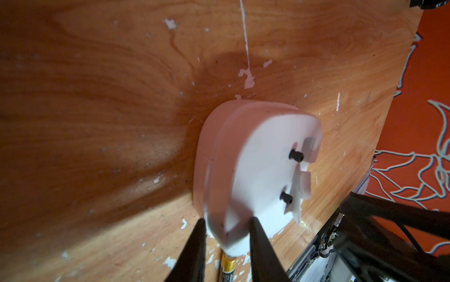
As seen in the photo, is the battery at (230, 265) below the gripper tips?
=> yes
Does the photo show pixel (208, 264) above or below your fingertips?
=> below
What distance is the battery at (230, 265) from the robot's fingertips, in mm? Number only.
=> 81
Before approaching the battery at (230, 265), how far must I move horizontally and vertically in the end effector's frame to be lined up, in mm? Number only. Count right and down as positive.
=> [3, 79]
